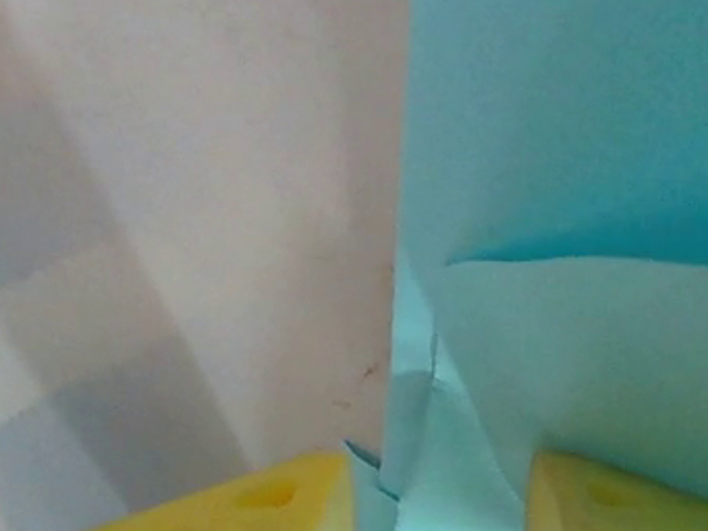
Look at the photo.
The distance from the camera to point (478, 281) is 0.08m.
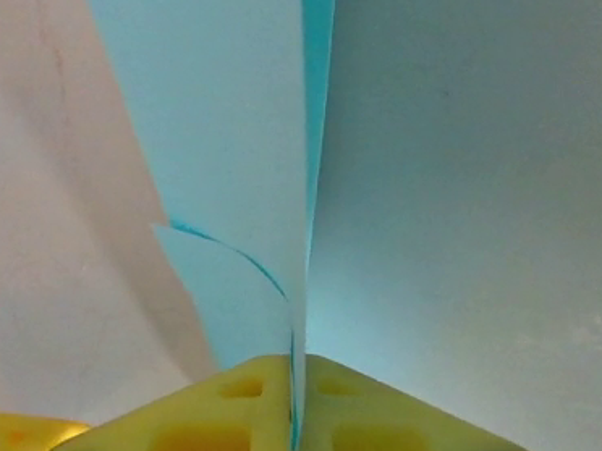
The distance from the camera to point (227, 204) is 0.15m.
